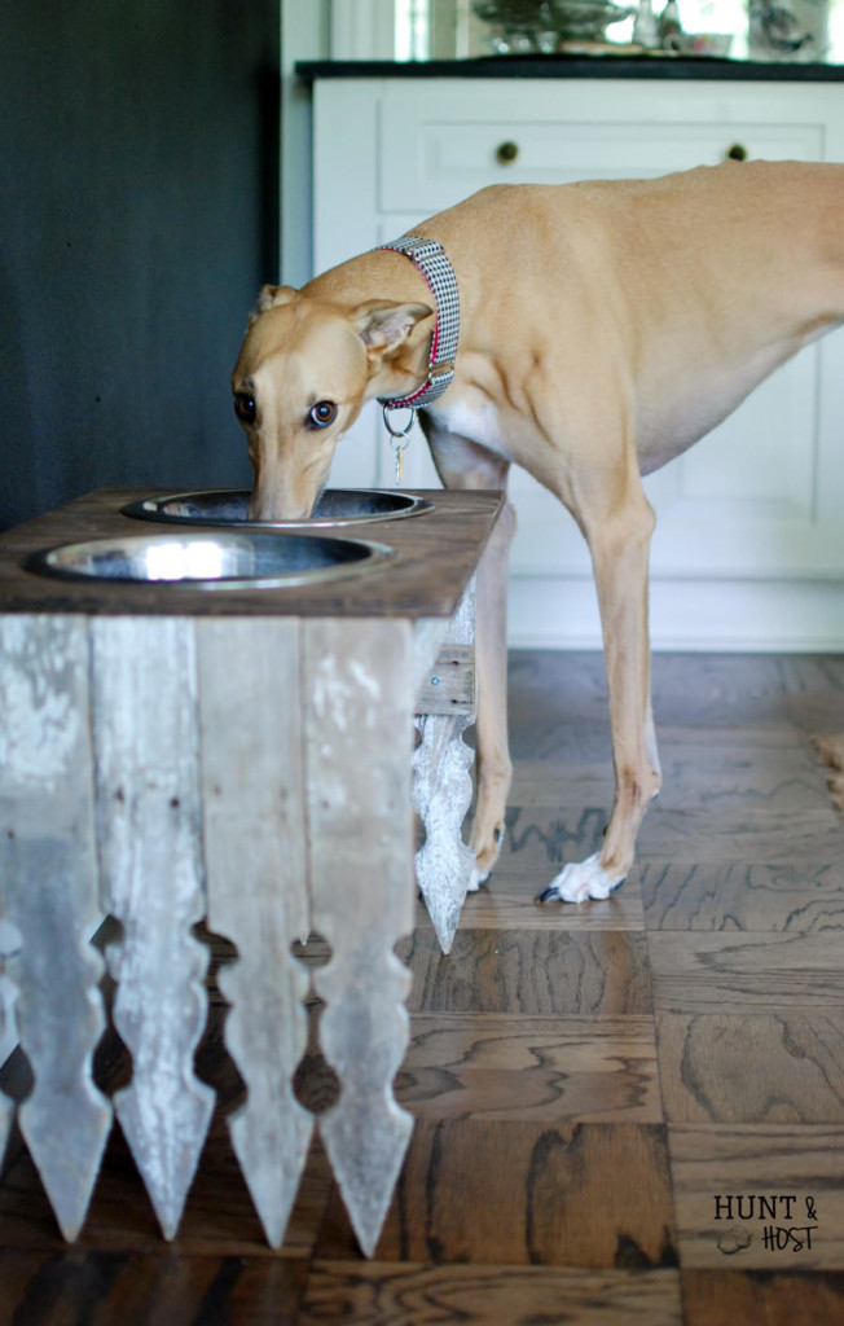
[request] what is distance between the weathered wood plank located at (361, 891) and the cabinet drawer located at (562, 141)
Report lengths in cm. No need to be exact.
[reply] 176 cm
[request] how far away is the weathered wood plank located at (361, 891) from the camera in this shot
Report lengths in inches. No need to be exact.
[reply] 56 in
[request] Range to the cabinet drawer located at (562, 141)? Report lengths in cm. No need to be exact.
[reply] 293 cm
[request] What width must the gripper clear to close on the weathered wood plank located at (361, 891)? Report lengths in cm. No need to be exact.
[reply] 6 cm
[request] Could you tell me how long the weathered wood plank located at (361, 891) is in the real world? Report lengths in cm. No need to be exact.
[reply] 42 cm
